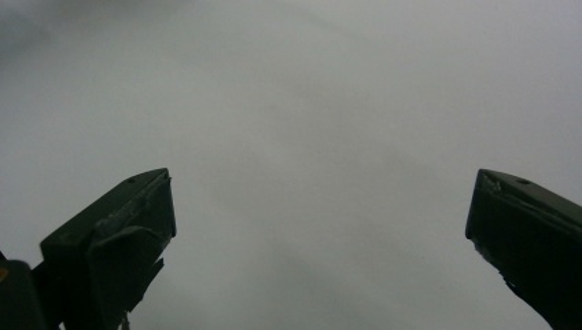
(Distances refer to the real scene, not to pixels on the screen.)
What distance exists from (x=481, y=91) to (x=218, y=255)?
0.232 metres

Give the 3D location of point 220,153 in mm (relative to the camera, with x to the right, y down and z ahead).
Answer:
(-51, -8, 218)

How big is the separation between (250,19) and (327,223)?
0.210 m

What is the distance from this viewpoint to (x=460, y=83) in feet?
0.788

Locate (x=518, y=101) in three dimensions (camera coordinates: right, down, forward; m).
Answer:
(0.176, -0.049, 0.229)

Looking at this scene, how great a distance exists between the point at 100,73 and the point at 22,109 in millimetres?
66

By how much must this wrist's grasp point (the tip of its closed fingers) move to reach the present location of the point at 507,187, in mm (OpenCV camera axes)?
(46, -1, -38)

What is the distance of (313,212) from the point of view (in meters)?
0.195

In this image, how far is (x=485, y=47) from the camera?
258 mm

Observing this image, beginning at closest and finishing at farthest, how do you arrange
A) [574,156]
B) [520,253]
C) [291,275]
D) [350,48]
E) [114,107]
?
[520,253] < [291,275] < [574,156] < [114,107] < [350,48]

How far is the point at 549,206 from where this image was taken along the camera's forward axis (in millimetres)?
65

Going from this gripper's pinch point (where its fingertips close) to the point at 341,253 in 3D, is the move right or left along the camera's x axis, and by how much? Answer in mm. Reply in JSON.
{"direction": "right", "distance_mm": 22}

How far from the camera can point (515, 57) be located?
0.821 ft

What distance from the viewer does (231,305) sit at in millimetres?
170

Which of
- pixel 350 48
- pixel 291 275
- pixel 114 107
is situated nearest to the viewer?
pixel 291 275

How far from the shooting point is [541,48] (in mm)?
253

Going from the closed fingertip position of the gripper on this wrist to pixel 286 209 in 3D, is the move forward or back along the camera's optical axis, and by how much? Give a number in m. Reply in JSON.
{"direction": "forward", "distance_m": 0.084}

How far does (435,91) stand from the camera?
0.237m

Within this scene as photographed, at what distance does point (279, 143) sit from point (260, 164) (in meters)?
0.021

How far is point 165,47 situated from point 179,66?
3.0 cm

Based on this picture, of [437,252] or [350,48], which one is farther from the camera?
[350,48]

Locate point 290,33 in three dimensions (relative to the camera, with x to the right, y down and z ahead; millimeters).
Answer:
(0, -121, 276)

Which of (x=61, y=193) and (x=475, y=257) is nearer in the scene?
(x=475, y=257)

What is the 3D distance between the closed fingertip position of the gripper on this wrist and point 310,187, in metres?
0.091

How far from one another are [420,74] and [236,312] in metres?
0.224

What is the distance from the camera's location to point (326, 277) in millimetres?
176

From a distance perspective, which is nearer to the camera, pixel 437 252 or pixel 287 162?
pixel 437 252
